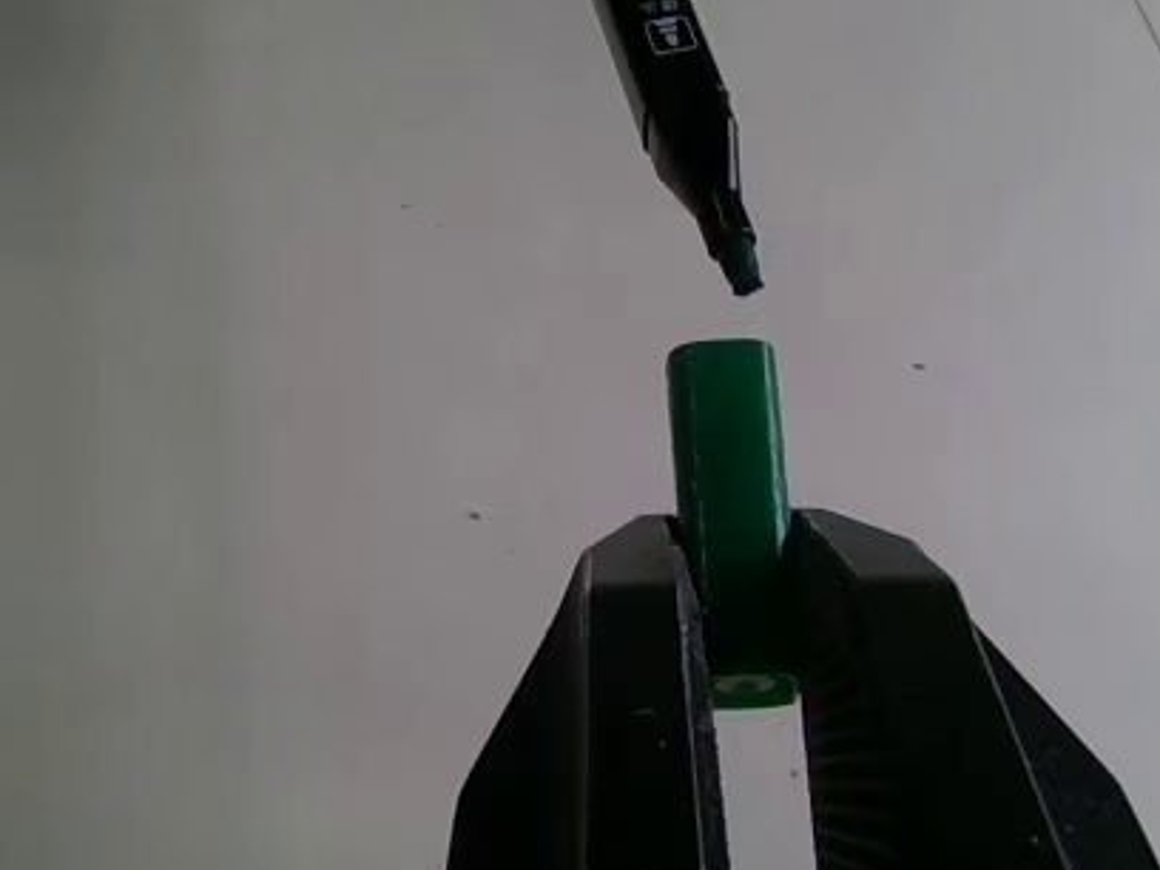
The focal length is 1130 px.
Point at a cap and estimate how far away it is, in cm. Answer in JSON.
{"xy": [726, 487], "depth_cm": 9.8}
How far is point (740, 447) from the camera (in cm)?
9.9
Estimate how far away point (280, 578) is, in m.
0.170
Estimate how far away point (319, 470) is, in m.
0.179
